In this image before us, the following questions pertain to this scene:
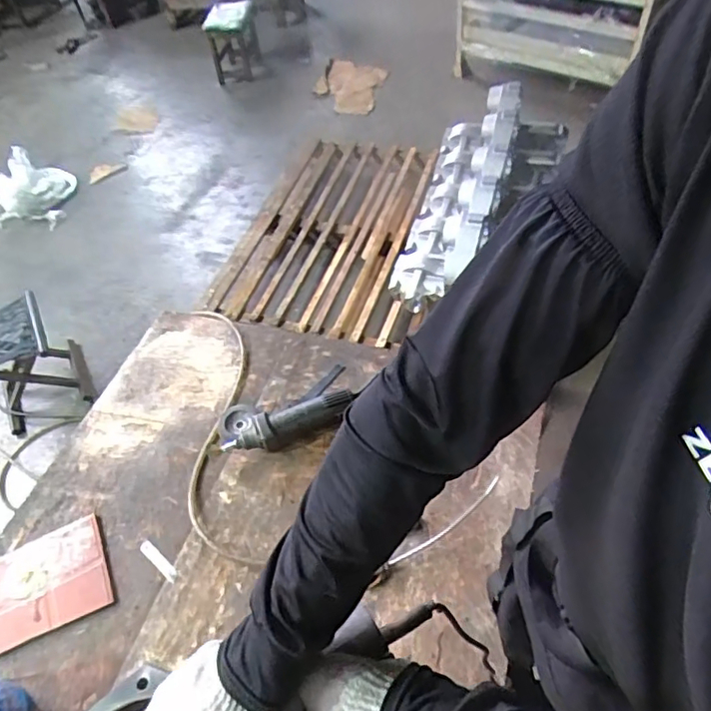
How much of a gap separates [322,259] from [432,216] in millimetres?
489

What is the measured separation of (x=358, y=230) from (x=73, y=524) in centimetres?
145.4

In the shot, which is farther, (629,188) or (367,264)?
(367,264)

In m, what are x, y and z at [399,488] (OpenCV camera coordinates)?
(0.029, 0.088, 0.365)

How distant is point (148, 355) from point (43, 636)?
63.4 centimetres

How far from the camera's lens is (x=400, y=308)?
1774mm

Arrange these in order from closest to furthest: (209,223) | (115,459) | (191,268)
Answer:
(115,459) < (191,268) < (209,223)

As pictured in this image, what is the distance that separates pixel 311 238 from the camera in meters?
2.193

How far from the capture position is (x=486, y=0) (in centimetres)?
193.3

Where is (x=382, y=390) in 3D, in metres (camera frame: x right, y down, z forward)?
(0.018, 0.023, 0.360)

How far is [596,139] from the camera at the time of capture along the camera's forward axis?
0.834ft

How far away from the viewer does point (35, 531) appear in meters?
1.076

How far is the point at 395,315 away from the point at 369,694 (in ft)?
4.787

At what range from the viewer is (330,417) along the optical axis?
112.6 centimetres

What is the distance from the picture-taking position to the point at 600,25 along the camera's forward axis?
202.9 centimetres

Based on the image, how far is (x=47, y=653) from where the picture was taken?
925mm

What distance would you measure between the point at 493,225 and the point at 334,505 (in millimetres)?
1386

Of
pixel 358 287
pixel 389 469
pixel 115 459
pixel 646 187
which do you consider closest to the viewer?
pixel 646 187

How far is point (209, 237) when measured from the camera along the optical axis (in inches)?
103.36

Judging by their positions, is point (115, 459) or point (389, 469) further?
point (115, 459)

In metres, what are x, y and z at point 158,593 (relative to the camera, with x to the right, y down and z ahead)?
(-0.346, 0.418, 0.975)

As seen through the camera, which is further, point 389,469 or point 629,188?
point 389,469

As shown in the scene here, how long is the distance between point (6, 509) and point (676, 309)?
1.980 metres
